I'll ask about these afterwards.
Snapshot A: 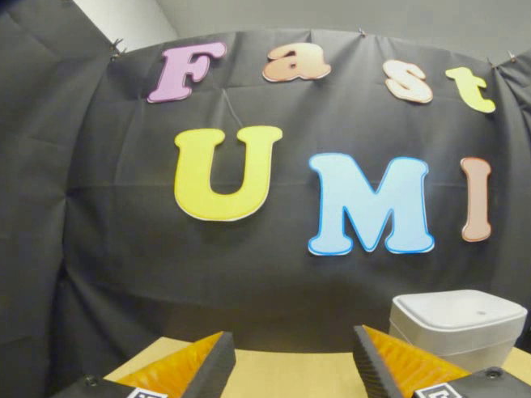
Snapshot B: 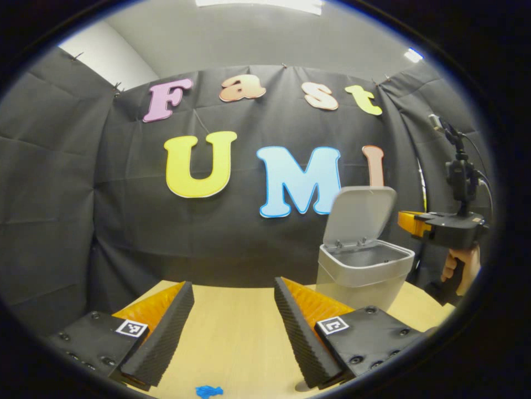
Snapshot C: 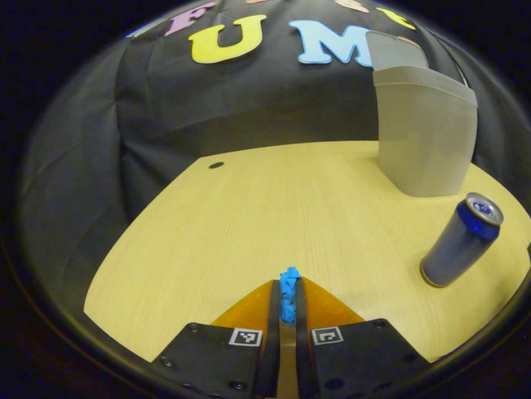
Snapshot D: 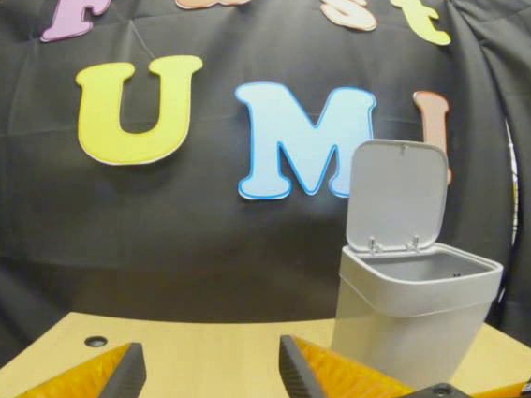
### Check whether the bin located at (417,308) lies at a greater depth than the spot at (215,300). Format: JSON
{"estimate": false}

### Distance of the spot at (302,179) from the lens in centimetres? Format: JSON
{"estimate_cm": 77.8}

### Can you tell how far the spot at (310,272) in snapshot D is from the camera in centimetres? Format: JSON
{"estimate_cm": 78.0}

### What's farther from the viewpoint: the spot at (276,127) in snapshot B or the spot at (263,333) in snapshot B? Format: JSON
{"estimate": "spot at (276,127) in snapshot B"}

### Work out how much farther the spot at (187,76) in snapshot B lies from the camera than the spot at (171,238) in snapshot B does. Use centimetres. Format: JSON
{"estimate_cm": 11.6}

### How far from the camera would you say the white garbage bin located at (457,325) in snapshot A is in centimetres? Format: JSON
{"estimate_cm": 25.4}

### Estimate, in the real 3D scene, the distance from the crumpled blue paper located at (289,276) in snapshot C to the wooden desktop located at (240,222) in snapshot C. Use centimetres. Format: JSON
{"estimate_cm": 17.5}

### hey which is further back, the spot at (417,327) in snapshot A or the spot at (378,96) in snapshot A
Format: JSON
{"estimate": "spot at (378,96) in snapshot A"}

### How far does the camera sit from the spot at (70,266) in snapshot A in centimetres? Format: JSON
{"estimate_cm": 78.1}

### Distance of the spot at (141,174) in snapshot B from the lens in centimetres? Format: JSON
{"estimate_cm": 71.6}

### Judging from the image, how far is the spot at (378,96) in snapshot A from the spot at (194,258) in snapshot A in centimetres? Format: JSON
{"estimate_cm": 93.7}

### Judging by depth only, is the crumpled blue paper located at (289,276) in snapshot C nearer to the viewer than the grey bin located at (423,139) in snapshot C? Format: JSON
{"estimate": true}

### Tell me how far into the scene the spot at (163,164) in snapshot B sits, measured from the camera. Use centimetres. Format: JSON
{"estimate_cm": 73.7}

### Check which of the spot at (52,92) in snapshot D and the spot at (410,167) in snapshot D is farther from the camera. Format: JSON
{"estimate": "spot at (52,92) in snapshot D"}

